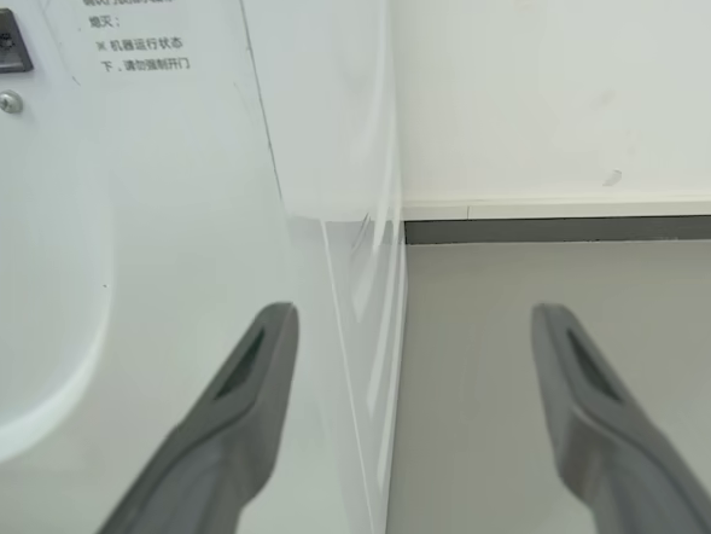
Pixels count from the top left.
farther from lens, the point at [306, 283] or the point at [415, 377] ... point at [415, 377]
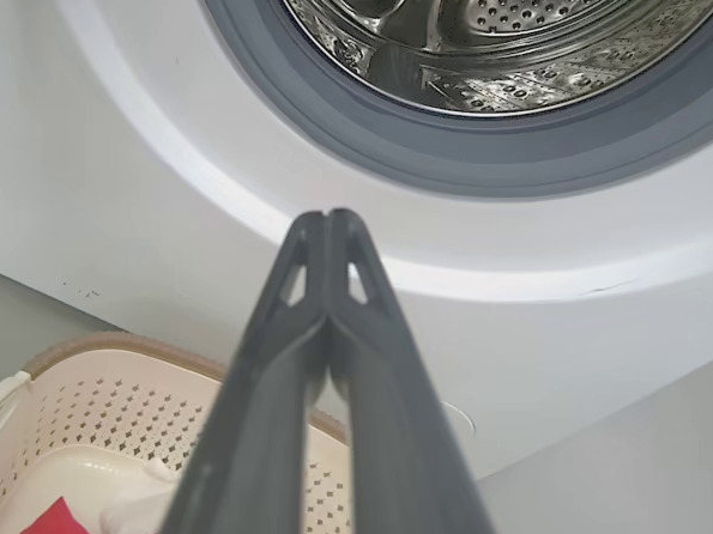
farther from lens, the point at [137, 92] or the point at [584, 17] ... point at [584, 17]
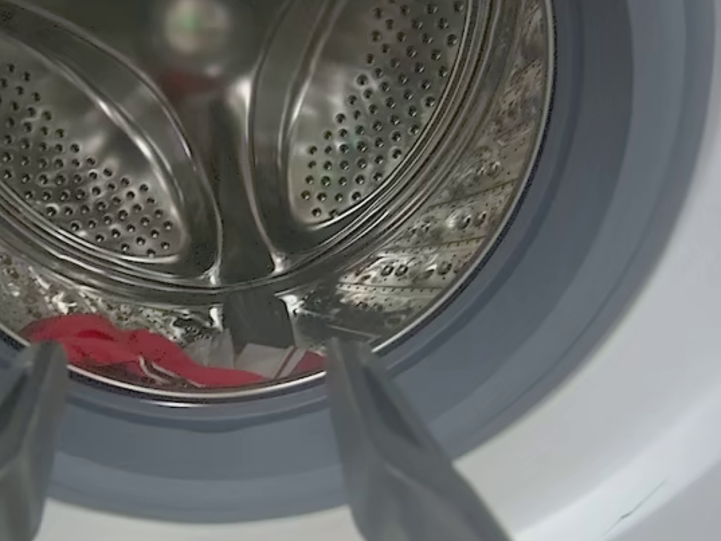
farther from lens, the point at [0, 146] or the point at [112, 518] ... point at [0, 146]
